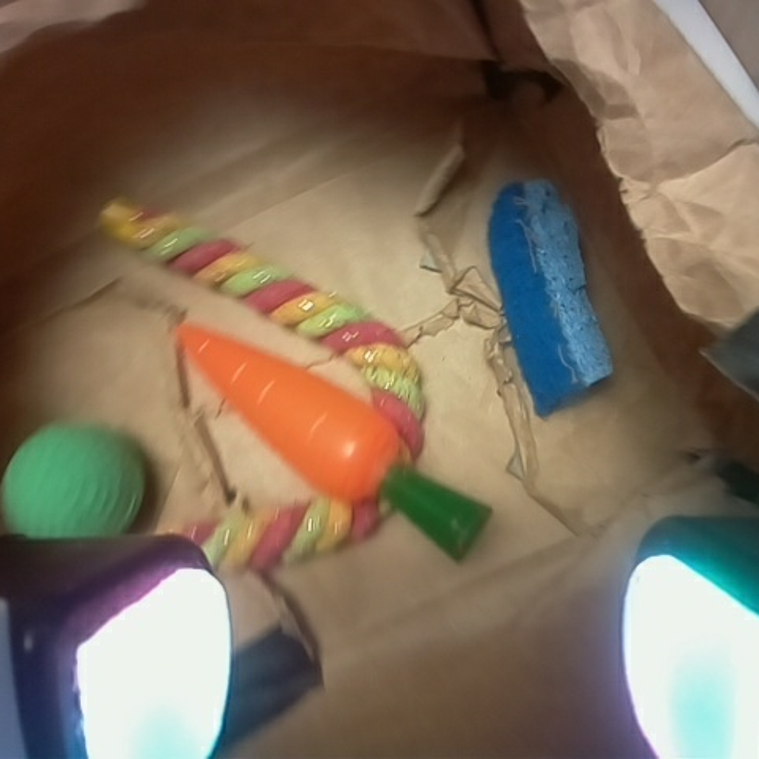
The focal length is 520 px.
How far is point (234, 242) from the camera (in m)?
0.20
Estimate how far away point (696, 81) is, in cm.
8.9
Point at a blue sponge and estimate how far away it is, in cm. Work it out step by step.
Position in the image: (549, 293)
Endpoints: (517, 181), (574, 400)
Size in the image = √((574 - 517)² + (400 - 181)²) = 226 px
True size ≈ 7.3 cm
Distance from the camera = focal length × true size / size in the image = 520 × 7.3 / 226 = 16.8 cm
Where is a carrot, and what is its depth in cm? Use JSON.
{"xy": [294, 411], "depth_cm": 17.0}
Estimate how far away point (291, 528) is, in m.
0.18
